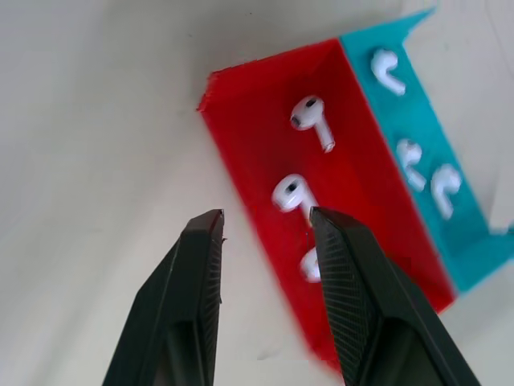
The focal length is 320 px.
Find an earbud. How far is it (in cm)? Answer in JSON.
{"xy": [384, 62], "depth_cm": 22.1}
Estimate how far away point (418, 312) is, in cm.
5.9
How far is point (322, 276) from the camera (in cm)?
9.5
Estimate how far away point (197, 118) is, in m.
0.186
